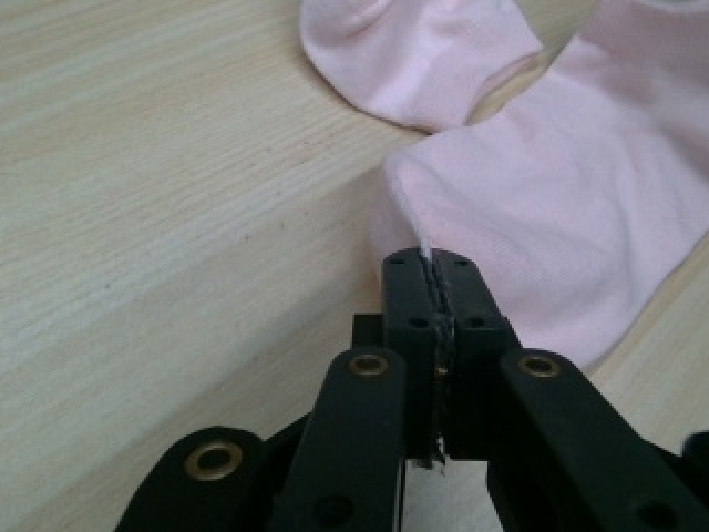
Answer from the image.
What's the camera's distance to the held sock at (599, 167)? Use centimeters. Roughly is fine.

15cm.

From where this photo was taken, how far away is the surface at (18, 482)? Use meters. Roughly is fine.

0.10m.

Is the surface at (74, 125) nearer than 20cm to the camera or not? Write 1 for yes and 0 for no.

1

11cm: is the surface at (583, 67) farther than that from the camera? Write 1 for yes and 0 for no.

1

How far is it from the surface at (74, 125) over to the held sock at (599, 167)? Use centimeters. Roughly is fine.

16cm.

